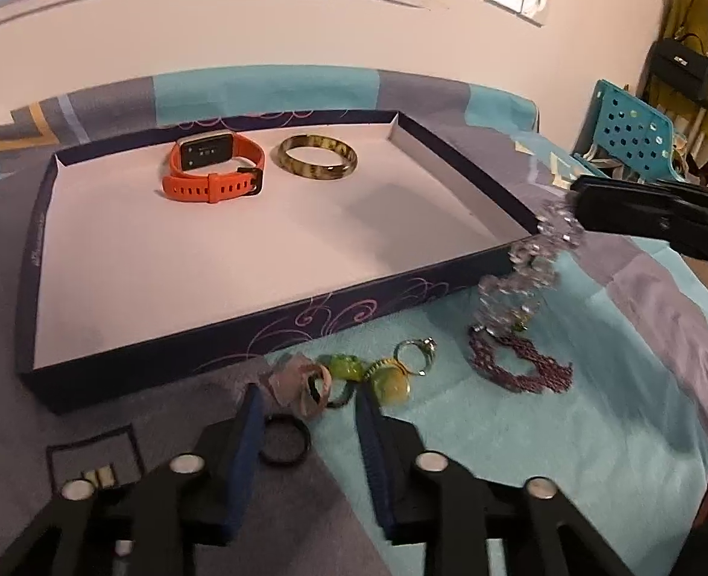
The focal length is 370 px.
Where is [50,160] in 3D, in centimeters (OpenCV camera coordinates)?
(-19.9, -8.9, 17.5)

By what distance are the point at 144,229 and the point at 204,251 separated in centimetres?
4.3

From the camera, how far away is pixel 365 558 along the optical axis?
0.347 ft

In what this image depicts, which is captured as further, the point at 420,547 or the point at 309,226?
the point at 309,226

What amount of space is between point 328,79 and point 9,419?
1.343 ft

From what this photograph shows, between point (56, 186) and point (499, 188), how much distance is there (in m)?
0.317

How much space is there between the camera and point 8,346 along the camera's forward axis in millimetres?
116

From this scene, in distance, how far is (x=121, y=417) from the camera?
0.385ft

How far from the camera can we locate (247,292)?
6.88 inches

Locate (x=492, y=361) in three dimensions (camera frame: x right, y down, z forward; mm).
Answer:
(70, 36, 175)

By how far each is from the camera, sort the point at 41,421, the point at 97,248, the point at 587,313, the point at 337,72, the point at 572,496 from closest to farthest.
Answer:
the point at 41,421 → the point at 572,496 → the point at 97,248 → the point at 587,313 → the point at 337,72

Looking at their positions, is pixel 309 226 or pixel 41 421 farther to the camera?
pixel 309 226

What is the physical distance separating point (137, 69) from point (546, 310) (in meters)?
0.394

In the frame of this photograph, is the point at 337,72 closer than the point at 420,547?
No

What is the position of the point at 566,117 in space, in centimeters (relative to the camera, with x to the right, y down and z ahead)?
(50.2, -38.9, 68.9)

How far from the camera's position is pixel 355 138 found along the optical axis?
31.8 centimetres

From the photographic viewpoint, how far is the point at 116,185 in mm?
211

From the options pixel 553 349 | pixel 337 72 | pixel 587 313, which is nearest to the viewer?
pixel 553 349

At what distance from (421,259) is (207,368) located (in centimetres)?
13.9

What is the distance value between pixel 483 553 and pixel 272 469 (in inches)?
3.59

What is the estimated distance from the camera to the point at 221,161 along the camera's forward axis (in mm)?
249

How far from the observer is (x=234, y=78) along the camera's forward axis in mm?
311

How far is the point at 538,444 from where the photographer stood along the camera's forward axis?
0.152 meters
